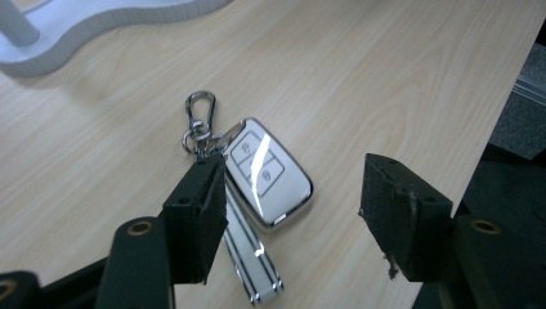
(1) From end to end, how long is the silver-and-white car key fob at (272, 183), in cm? Number only.
Solution: 5.6
